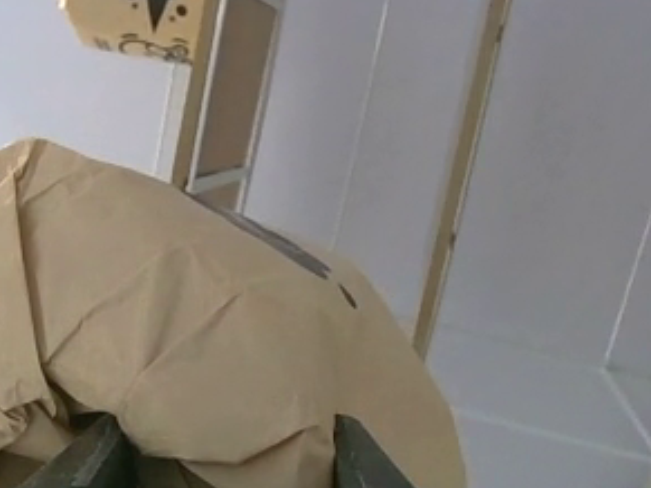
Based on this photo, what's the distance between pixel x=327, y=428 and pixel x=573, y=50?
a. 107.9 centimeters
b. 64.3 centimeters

b.

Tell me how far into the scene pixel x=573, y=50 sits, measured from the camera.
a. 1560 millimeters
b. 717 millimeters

b.

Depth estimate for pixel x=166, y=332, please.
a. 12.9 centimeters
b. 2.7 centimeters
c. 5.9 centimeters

a.

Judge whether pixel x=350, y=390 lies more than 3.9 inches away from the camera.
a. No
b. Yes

b.

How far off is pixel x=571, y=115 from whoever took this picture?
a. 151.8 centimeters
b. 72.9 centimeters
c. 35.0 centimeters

b.

